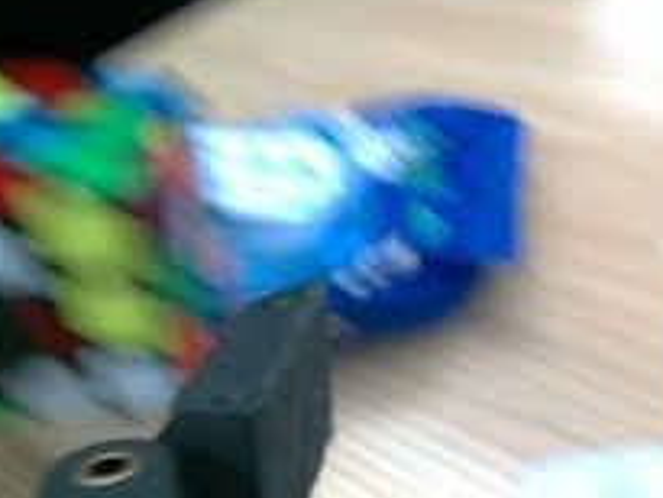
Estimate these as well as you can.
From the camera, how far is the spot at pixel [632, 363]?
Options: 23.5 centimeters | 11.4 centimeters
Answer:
23.5 centimeters
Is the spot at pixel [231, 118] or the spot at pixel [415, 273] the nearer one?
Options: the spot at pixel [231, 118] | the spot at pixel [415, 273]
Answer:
the spot at pixel [415, 273]
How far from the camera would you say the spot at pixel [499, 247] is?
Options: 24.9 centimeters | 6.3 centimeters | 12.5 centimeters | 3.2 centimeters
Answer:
24.9 centimeters
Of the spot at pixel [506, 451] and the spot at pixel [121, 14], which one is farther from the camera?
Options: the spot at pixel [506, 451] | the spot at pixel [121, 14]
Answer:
the spot at pixel [121, 14]
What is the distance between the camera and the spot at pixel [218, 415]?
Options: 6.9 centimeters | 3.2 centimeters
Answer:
6.9 centimeters
